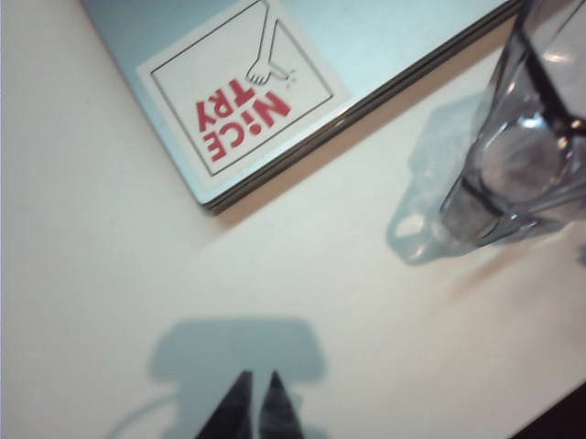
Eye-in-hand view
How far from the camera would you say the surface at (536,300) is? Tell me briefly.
The camera sees the surface at (536,300) at a depth of 19.8 centimetres.
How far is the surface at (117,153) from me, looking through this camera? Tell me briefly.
In this image, the depth of the surface at (117,153) is roughly 25.4 centimetres.
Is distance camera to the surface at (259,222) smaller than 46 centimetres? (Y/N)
Y
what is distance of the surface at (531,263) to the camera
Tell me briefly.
In this image, the depth of the surface at (531,263) is roughly 20.2 centimetres.
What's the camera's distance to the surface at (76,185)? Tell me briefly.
The surface at (76,185) lies at roughly 25.3 centimetres from the camera.
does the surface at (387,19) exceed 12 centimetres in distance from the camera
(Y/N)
Y
